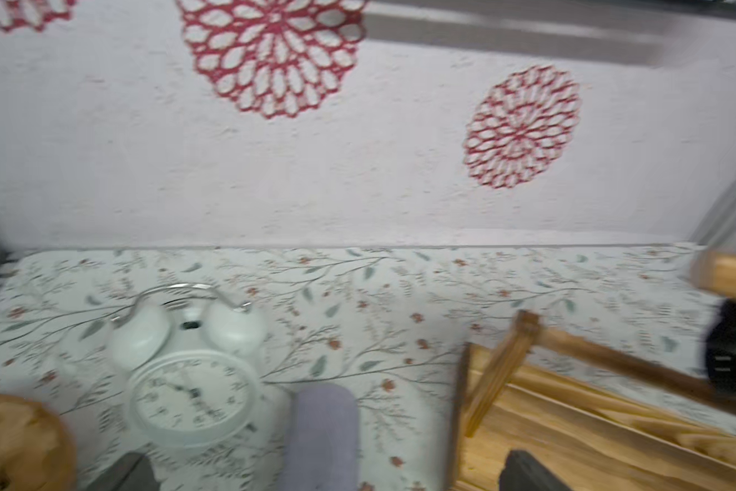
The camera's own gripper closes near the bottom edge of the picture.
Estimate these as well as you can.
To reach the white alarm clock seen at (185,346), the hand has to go left.
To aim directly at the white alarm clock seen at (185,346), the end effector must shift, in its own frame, down.
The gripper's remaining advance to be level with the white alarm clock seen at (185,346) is 6.1 in.
